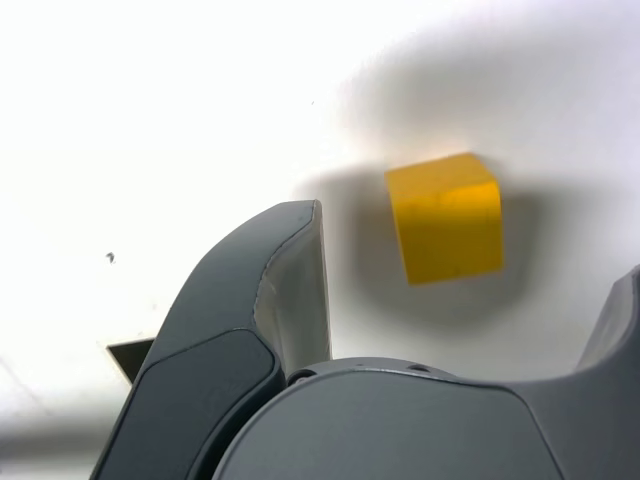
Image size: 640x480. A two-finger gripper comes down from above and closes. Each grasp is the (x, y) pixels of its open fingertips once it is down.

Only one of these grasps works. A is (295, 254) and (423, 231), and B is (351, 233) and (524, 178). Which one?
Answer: B

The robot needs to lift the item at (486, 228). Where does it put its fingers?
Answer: [[368, 222], [505, 194]]

